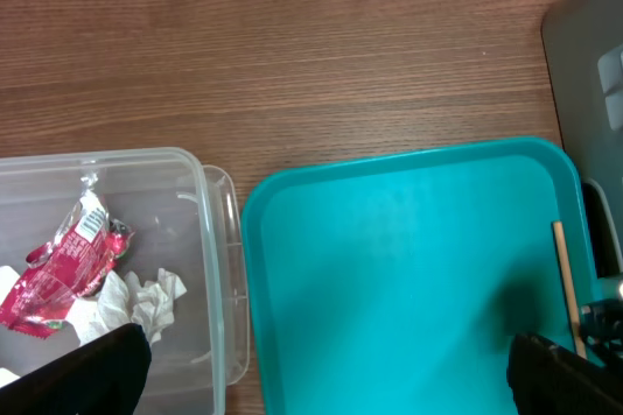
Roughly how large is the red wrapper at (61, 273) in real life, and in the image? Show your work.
Actual size ≈ 11.8 cm
Edge pixels: (12, 329), (109, 221)
Apparent size = √((109 − 12)² + (329 − 221)²) = 145 px
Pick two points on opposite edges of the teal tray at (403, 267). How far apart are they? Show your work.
Actual size ≈ 30.4 cm
Edge pixels: (252, 313), (593, 267)
Apparent size = √((593 − 252)² + (313 − 267)²) = 344 px
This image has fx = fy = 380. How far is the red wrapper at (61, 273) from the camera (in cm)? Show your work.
Depth = focal length × actual size / apparent size = 380 × 11.8 / 145 = 30.9 cm
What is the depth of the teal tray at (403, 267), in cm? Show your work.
Depth = focal length × actual size / apparent size = 380 × 30.4 / 344 = 33.6 cm
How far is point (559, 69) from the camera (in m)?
0.35
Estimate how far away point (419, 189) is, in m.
0.35
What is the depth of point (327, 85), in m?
0.35
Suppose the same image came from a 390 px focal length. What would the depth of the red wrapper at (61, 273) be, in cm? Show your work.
Depth = focal length × actual size / apparent size = 390 × 11.8 / 145 = 31.7 cm
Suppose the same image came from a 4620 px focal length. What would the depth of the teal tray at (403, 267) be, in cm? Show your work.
Depth = focal length × actual size / apparent size = 4620 × 30.4 / 344 = 408.3 cm
